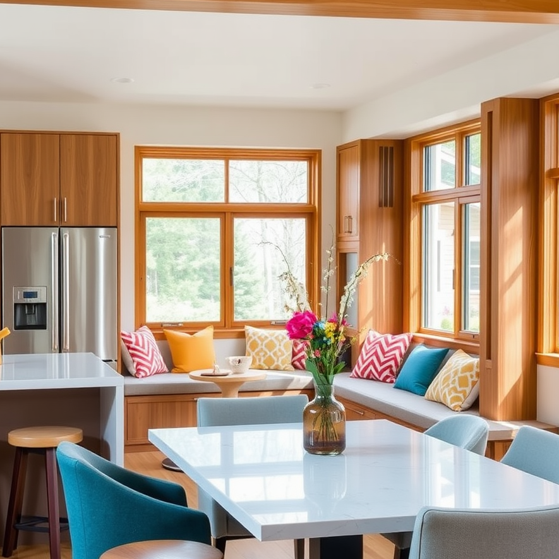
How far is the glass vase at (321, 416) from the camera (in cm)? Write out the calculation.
Edges: (316, 377), (316, 454)
Physical span ≈ 26.4 cm
Span in pixels = 454 − 377 = 77 px
Focal length ≈ 950 px
Distance = focal length × physical span ÷ span in pixels = 950 × 26.4 ÷ 77 = 325.7 cm
